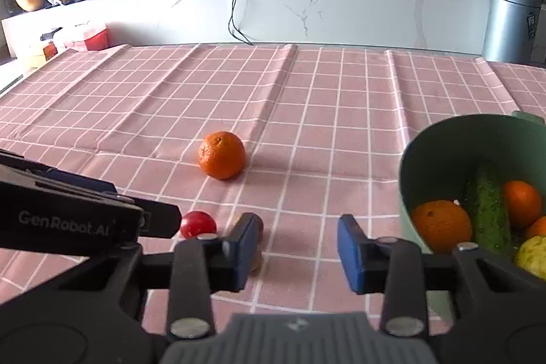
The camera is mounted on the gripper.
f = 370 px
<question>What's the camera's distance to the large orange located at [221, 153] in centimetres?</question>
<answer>33 centimeters</answer>
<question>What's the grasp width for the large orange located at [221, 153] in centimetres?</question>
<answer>4 centimeters</answer>
